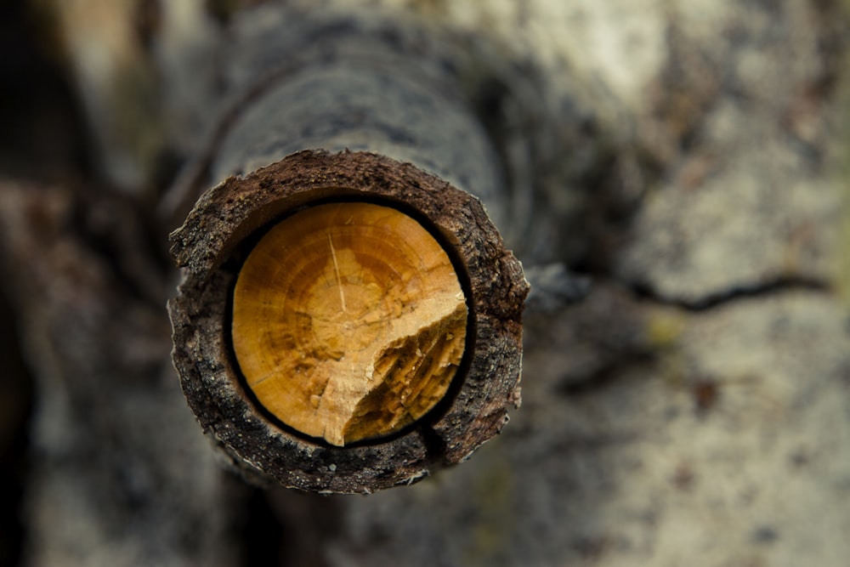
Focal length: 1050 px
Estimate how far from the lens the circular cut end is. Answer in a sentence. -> I'd estimate 10.5 centimeters.
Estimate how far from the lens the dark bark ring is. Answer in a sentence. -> I'd estimate 10.3 centimeters.
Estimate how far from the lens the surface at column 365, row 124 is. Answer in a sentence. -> I'd estimate 12.4 centimeters.
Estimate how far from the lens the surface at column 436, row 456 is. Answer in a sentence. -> I'd estimate 10.6 centimeters.
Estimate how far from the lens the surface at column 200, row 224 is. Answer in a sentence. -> I'd estimate 10.2 centimeters.
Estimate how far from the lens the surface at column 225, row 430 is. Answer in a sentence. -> I'd estimate 10.3 centimeters.
